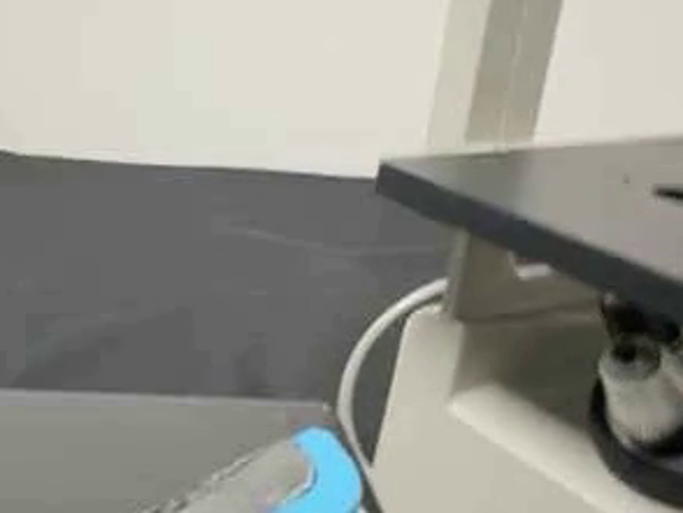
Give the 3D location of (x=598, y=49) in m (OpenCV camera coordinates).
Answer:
(0.217, -0.176, 0.928)

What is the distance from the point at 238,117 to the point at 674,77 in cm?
38.2

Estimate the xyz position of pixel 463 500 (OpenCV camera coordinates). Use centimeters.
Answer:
(4.3, 8.8, 36.7)

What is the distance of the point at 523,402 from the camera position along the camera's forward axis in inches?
14.59

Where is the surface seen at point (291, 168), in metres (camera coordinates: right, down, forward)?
(-0.049, -0.085, 0.986)

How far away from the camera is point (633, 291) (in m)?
0.265

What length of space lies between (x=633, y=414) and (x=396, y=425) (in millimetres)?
112

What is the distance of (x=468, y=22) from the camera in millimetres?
396

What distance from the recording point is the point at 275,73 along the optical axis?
943 millimetres

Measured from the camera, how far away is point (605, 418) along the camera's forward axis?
33.3cm

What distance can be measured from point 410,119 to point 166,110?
228 mm

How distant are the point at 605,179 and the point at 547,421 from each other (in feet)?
0.279

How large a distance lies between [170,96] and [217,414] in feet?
2.279

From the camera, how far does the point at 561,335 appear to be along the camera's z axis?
0.393 m

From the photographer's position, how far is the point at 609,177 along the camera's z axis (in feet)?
1.126

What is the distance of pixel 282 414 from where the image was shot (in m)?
0.290

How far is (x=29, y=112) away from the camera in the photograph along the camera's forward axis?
3.069 feet
